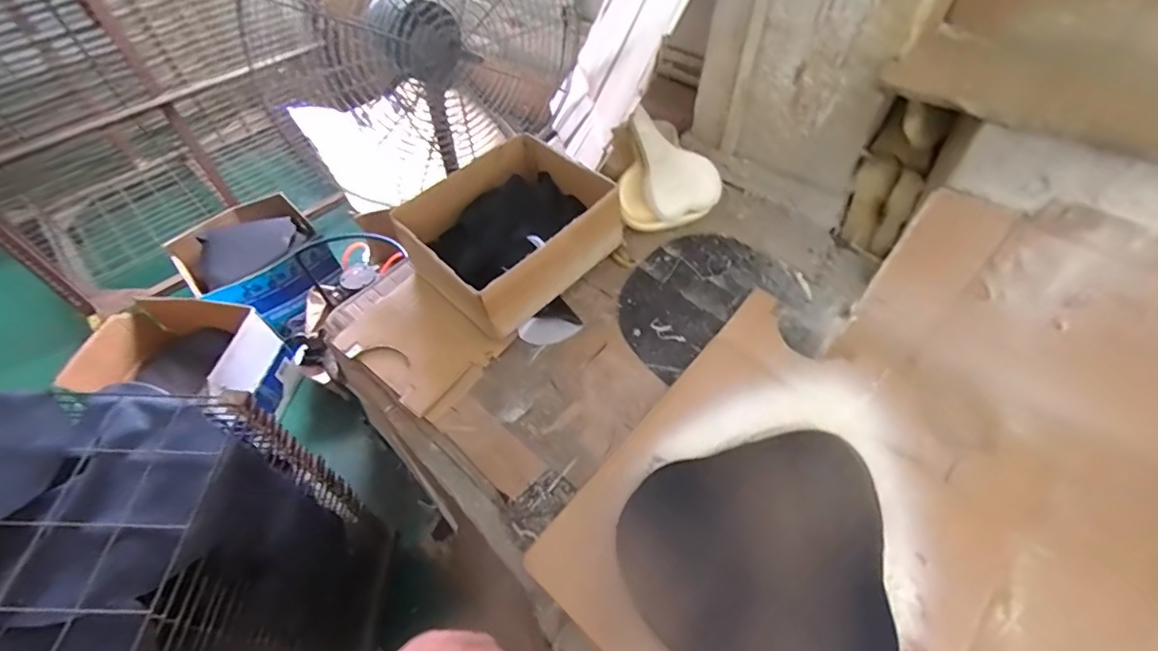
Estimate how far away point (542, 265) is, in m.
0.880
